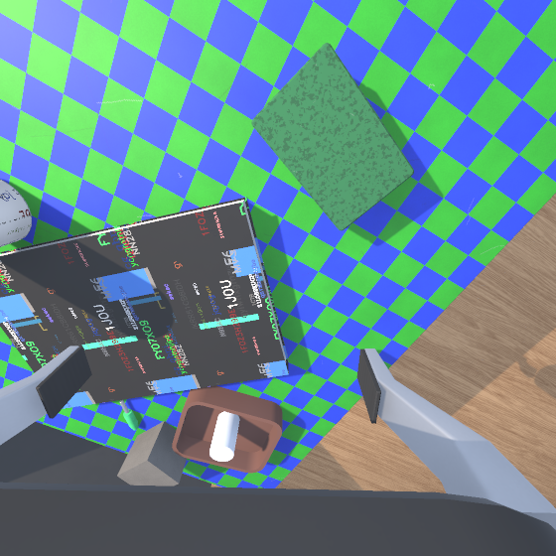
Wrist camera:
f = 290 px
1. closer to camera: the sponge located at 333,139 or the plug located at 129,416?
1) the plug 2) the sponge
2) the sponge
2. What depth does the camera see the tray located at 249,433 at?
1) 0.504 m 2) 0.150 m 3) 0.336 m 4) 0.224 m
3) 0.336 m
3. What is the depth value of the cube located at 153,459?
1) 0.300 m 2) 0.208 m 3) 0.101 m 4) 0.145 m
1) 0.300 m
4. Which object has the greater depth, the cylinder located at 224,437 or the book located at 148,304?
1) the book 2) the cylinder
2) the cylinder
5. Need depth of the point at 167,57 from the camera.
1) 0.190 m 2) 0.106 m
1) 0.190 m
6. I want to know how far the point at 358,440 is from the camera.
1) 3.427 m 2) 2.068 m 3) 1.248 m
3) 1.248 m
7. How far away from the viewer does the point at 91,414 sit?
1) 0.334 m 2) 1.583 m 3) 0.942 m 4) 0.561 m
1) 0.334 m
